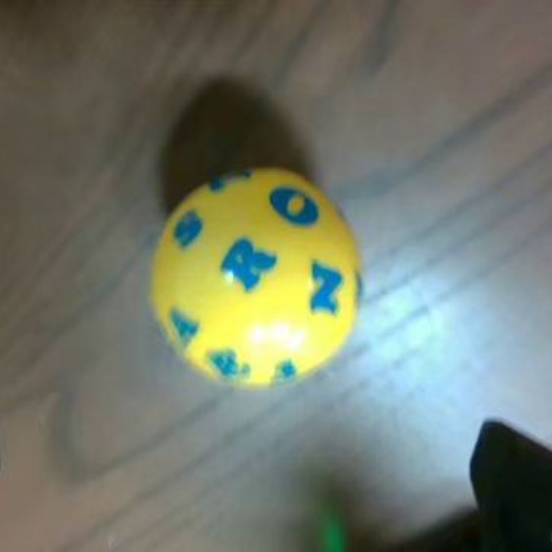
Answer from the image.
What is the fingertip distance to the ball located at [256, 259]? Looks like 5.0 centimetres.
